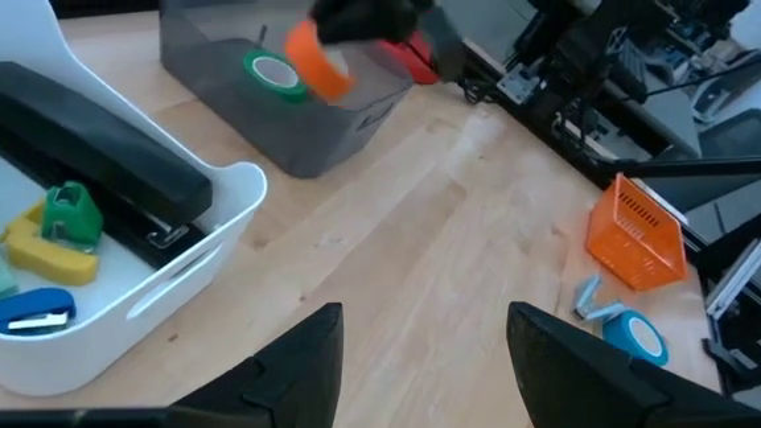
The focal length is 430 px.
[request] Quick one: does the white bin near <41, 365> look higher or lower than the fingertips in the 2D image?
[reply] lower
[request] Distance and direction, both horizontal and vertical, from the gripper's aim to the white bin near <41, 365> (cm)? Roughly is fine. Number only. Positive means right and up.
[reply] [-14, -4]
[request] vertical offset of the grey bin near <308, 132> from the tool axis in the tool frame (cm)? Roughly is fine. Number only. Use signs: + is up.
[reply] +2
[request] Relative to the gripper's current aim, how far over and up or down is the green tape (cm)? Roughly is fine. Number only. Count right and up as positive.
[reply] [-12, +7]
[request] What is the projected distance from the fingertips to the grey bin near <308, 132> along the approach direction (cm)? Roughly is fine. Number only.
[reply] 24
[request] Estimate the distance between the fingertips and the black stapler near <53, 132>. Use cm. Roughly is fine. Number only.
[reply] 23
